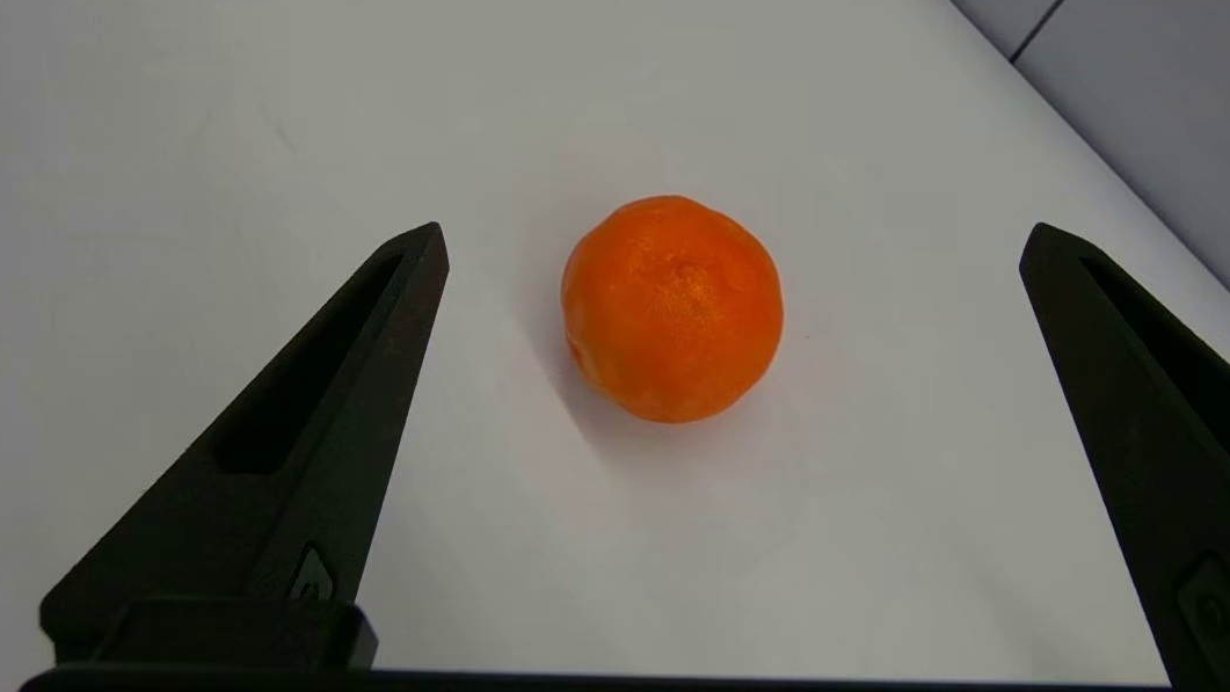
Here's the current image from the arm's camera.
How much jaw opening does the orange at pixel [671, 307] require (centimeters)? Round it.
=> The orange at pixel [671, 307] is approximately 8 cm in width.
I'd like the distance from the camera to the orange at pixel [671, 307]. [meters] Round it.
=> From the lens, the orange at pixel [671, 307] is about 0.24 m away.
